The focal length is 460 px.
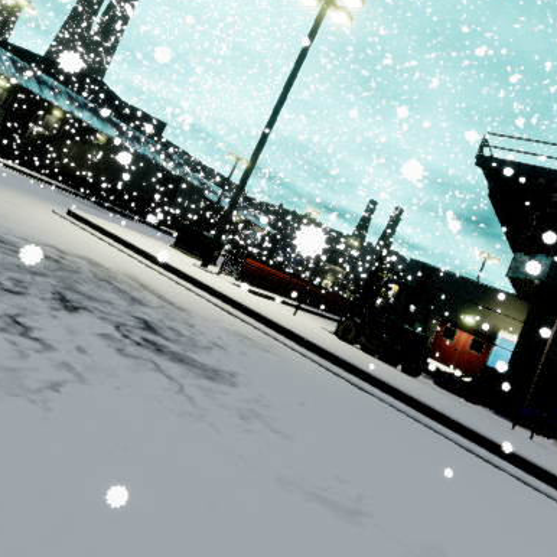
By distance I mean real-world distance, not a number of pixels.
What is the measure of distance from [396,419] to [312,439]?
2.99m

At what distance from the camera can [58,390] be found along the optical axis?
3103 millimetres

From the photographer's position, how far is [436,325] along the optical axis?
88.3 feet

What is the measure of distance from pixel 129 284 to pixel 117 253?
12.8ft

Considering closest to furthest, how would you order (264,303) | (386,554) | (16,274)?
(386,554) → (16,274) → (264,303)

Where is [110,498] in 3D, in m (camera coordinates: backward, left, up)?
(-2.20, 0.74, -0.95)

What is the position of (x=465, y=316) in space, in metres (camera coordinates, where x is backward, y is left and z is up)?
(-26.15, -10.58, -2.02)

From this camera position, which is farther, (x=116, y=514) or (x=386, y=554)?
(x=386, y=554)

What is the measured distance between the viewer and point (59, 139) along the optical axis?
3725 centimetres

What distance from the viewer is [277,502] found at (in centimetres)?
296

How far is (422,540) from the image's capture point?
3352 millimetres

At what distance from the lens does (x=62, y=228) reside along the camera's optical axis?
1139 cm

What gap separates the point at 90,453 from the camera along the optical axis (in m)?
2.61

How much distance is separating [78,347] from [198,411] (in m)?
1.15

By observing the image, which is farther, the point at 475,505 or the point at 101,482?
the point at 475,505

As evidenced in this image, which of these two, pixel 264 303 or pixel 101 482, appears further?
pixel 264 303

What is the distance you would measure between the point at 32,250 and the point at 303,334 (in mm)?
7244

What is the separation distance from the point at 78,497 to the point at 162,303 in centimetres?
550

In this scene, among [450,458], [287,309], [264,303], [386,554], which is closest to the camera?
[386,554]

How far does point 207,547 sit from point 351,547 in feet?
3.26

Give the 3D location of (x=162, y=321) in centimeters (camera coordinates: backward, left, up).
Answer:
(-637, 155, -53)

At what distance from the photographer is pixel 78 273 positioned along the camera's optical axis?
22.9 ft

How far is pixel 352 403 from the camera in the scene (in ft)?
21.8
